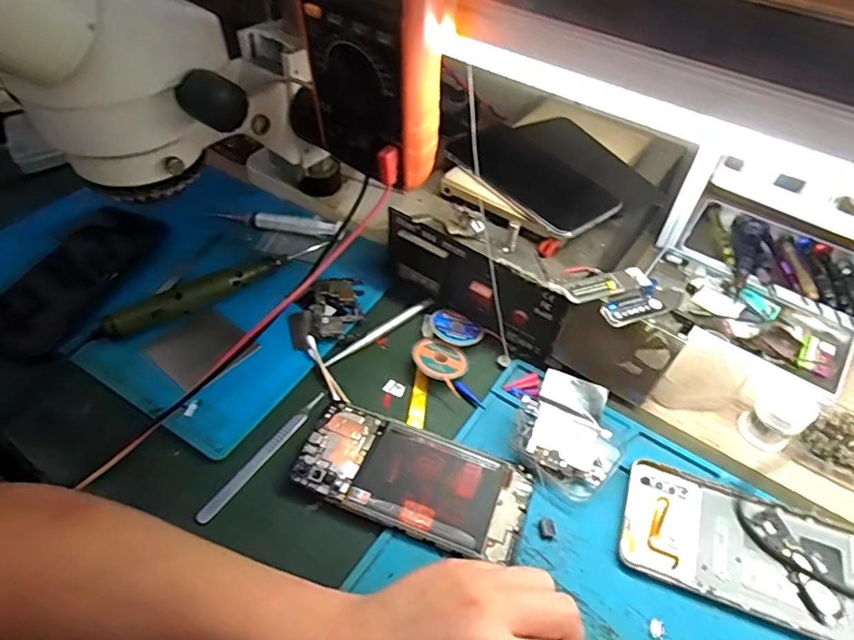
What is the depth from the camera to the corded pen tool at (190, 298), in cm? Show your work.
Edges: (88, 336), (325, 243)
Actual size across the view ≈ 22.2 cm
Apparent size = √((325 − 88)² + (336 − 243)²) = 255 px
Focal length ≈ 530 px
Distance = focal length × actual size ÷ apparent size = 530 × 22.2 ÷ 255 = 46.1 cm
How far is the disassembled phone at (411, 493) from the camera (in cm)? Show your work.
Edges: (306, 439), (522, 525)
Actual size across the view ≈ 16.0 cm
Apparent size = √((522 − 306)² + (525 − 439)²) = 232 px
Distance = focal length × actual size ÷ apparent size = 530 × 16.0 ÷ 232 = 36.6 cm
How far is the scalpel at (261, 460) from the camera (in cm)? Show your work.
Edges: (323, 393), (197, 523)
Actual size across the view ≈ 13.2 cm
Apparent size = √((323 − 197)² + (523 − 393)²) = 181 px
Distance = focal length × actual size ÷ apparent size = 530 × 13.2 ÷ 181 = 38.7 cm
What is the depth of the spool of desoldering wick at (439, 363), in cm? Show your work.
Edges: (413, 345), (463, 376)
Actual size across the view ≈ 4.8 cm
Apparent size = √((463 − 413)² + (376 − 345)²) = 59 px
Distance = focal length × actual size ÷ apparent size = 530 × 4.8 ÷ 59 = 43.1 cm
